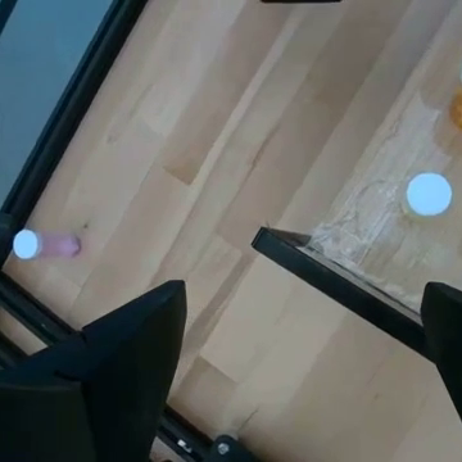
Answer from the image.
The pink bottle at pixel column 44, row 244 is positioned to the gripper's left.
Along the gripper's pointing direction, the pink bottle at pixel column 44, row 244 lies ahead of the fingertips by 25.8cm.
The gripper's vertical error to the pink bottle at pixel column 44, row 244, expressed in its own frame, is 8.2cm down.
